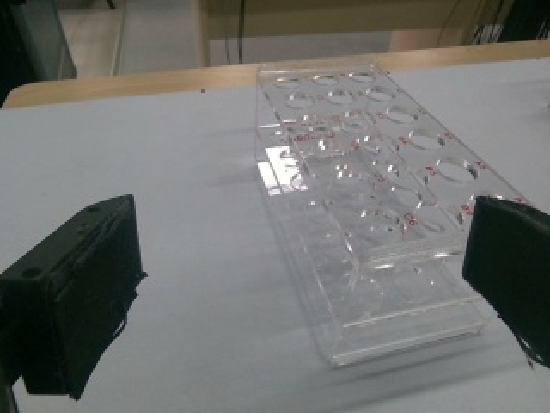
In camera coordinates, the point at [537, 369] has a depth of 17 centimetres.
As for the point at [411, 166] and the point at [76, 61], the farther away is the point at [76, 61].
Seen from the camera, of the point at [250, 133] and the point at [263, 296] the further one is the point at [250, 133].
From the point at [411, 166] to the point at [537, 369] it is 11 centimetres.
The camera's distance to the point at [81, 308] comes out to 7 centimetres.
